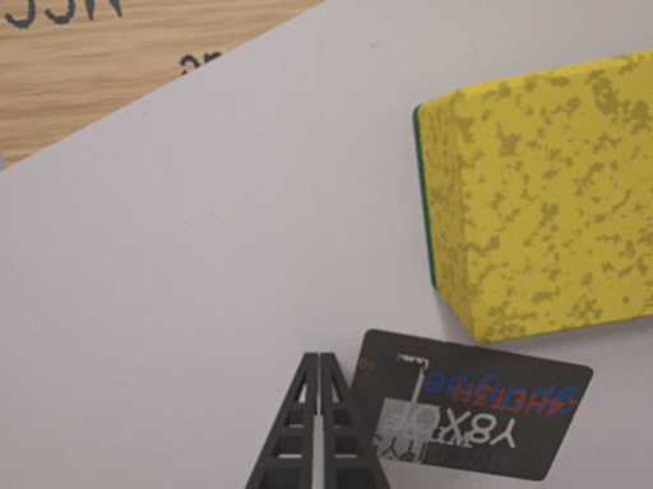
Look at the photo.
Q: Estimate depth: the sponge seen at column 541, row 198.
1) 3.7 centimetres
2) 7.5 centimetres
3) 1.8 centimetres
4) 15.2 centimetres
A: 2)
Q: The sponge seen at column 541, row 198 is how far from the surface at column 489, row 65?
1) 3.4 centimetres
2) 2.3 centimetres
3) 7.5 centimetres
4) 5.0 centimetres
A: 4)
Q: What's the camera's distance to the card seen at column 464, row 404?
1) 73.0 centimetres
2) 23.4 centimetres
3) 41.3 centimetres
4) 13.2 centimetres
A: 4)
Q: Quick one: depth of the surface at column 214, row 366?
1) 8.4 centimetres
2) 19.5 centimetres
3) 29.8 centimetres
4) 12.8 centimetres
A: 4)
